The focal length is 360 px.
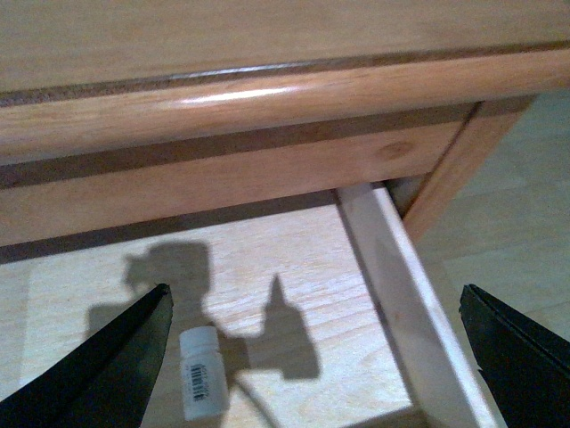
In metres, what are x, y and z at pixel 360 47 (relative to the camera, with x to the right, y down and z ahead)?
(0.030, -0.069, 0.142)

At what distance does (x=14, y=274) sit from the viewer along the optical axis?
289mm

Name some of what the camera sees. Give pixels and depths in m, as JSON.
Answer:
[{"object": "medicine bottle", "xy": [203, 372], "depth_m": 0.235}, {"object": "desk", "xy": [266, 98], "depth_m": 0.130}, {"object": "drawer", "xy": [391, 285], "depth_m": 0.274}]

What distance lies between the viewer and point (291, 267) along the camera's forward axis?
0.314 metres

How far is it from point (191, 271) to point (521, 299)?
623mm

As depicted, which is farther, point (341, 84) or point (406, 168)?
point (406, 168)

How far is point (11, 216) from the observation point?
0.540 ft

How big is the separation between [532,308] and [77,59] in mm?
760

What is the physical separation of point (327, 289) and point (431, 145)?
0.153m

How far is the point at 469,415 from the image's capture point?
202 mm

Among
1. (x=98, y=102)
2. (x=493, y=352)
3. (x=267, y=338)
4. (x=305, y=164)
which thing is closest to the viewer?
(x=493, y=352)

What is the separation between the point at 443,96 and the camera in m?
0.151

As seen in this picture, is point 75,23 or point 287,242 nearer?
point 75,23

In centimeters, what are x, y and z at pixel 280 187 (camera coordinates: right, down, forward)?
(-0.2, -1.7, 20.4)

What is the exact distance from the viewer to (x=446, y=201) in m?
0.276

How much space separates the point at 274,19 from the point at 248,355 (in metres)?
0.232

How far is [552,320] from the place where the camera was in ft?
2.054

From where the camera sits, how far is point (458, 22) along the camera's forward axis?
15.9 cm
